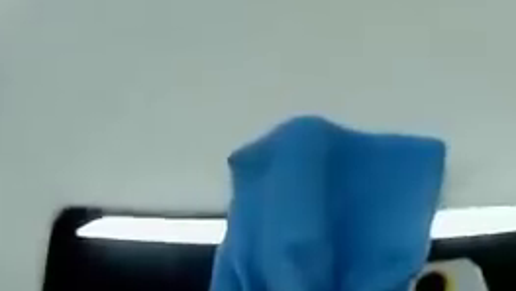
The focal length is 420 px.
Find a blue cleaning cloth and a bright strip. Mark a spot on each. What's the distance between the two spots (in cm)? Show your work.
Blue cleaning cloth: pixel (330, 213), depth ≈ 11.9 cm
Bright strip: pixel (505, 219), depth ≈ 12.1 cm
Difference across the image ≈ 6.0 cm
Depth difference = 12.1 − 11.9 = 0.2 cm
Distance = √(difference across the image² + depth difference²) = √(6.0² + 0.2²) = 6.0 cm
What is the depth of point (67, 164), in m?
0.205
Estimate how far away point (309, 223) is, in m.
0.114
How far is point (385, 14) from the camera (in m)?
0.172
